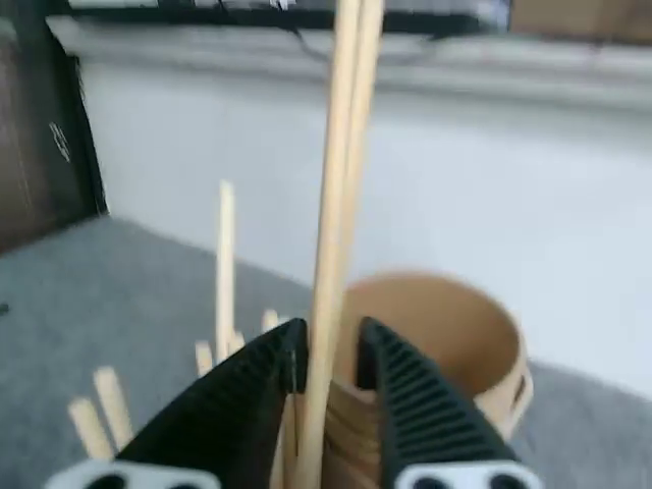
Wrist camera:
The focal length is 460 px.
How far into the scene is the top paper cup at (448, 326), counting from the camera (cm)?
18.5cm
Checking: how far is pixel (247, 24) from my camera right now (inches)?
15.4in
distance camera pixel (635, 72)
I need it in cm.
26.8cm
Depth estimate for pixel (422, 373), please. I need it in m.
0.103m
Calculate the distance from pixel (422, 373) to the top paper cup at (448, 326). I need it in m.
0.086m
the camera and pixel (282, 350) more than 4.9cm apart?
yep
